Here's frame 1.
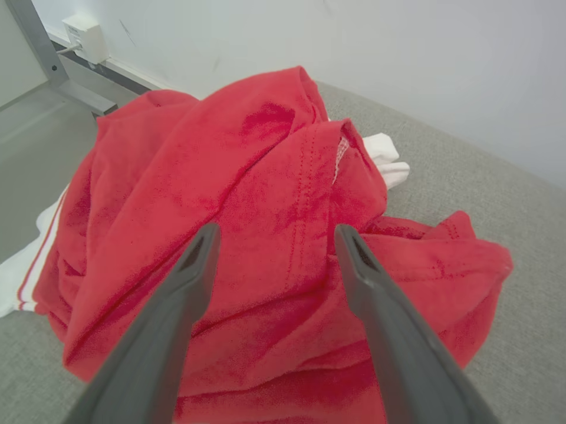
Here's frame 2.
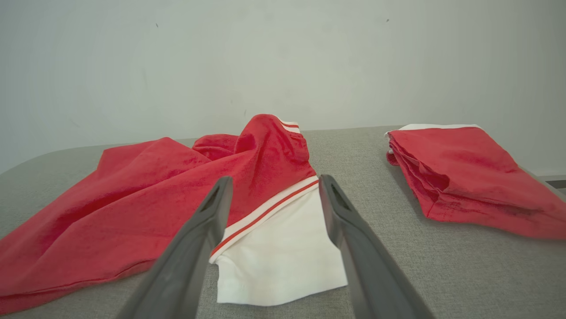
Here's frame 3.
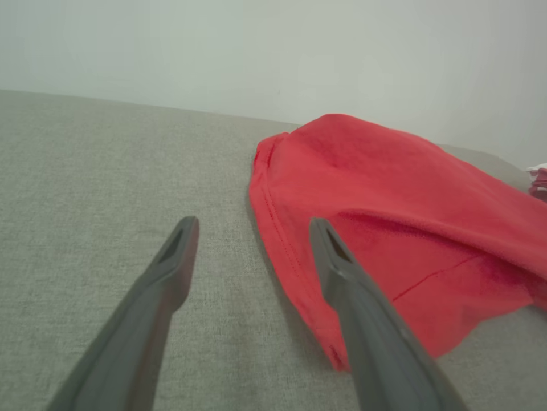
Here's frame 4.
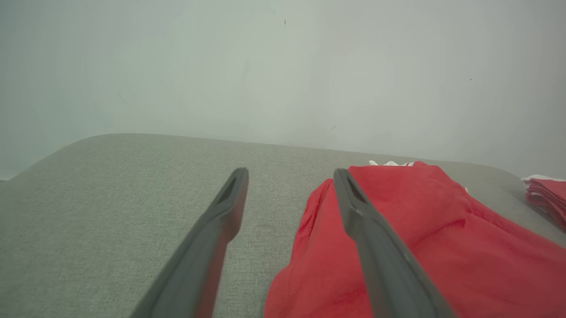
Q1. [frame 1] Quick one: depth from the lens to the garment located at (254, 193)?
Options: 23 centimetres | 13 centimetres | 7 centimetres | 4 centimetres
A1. 13 centimetres

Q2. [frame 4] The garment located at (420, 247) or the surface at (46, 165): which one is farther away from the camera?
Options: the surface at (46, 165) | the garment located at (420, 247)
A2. the surface at (46, 165)

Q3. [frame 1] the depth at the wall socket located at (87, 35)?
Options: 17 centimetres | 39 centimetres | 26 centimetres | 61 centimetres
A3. 61 centimetres

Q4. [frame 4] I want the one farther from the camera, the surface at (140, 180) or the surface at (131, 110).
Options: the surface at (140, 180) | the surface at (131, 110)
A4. the surface at (131, 110)

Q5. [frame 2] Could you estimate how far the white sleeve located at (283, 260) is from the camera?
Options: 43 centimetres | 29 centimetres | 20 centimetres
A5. 20 centimetres

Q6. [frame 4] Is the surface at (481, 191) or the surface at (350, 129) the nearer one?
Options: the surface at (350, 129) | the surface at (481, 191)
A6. the surface at (481, 191)

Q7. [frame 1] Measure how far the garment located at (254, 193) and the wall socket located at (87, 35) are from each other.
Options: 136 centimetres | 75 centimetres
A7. 75 centimetres

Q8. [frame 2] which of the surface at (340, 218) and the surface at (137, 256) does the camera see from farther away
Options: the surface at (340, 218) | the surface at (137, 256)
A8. the surface at (137, 256)

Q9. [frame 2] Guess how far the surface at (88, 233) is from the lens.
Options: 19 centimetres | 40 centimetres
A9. 19 centimetres

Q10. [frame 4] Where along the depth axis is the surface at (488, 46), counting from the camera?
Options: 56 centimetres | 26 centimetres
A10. 56 centimetres

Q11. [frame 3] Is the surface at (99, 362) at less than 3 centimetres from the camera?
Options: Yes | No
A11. No

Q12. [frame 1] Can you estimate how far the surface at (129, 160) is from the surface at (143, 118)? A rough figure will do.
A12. 3 centimetres.

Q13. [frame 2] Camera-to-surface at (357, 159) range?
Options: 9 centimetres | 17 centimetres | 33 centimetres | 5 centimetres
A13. 33 centimetres

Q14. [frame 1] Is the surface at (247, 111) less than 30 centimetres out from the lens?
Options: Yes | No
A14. Yes

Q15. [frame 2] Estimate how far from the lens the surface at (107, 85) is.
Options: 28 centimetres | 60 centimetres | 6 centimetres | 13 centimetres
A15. 60 centimetres

